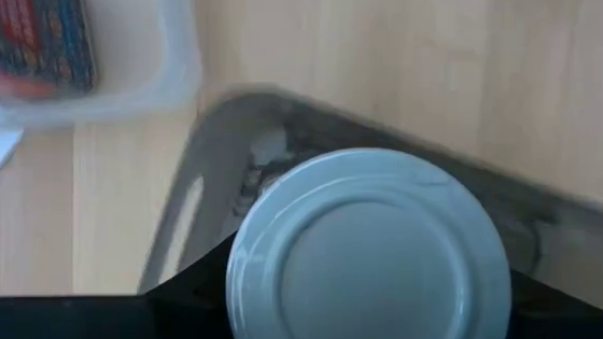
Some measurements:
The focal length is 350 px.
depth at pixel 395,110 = 0.201 meters.
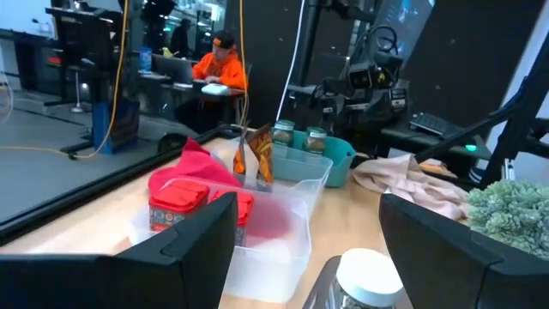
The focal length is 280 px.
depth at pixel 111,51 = 2.055 meters.
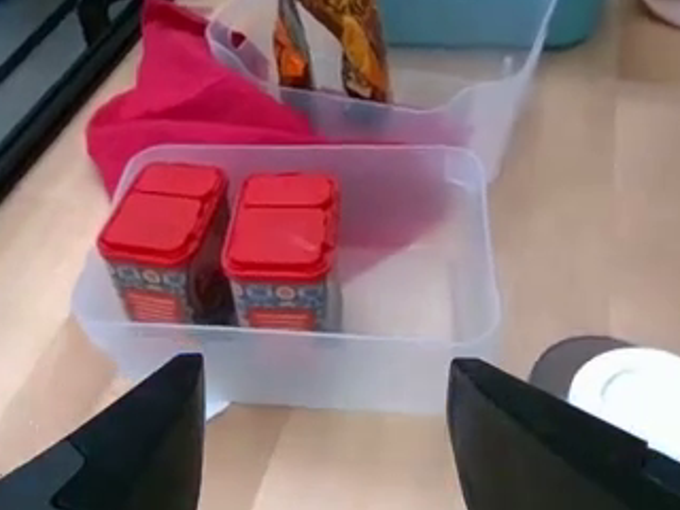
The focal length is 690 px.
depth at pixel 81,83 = 0.524 meters.
